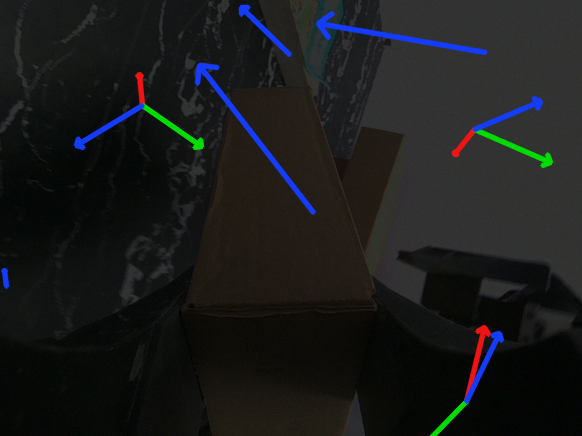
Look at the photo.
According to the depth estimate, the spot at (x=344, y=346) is 10.3 cm from the camera.
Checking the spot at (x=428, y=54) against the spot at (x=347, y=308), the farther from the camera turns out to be the spot at (x=428, y=54).
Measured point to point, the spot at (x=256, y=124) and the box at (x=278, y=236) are 8.3 cm apart.
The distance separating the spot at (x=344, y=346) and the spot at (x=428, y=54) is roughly 87.5 cm.
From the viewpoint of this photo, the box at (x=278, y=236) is 11.4 cm away.
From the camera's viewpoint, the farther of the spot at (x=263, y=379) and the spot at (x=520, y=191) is the spot at (x=520, y=191).
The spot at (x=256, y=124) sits 17.7 cm from the camera.
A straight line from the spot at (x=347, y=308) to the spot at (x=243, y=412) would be 5.9 cm long.
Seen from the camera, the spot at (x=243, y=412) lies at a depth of 12.1 cm.
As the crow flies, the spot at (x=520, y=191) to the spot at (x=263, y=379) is 77.0 cm.
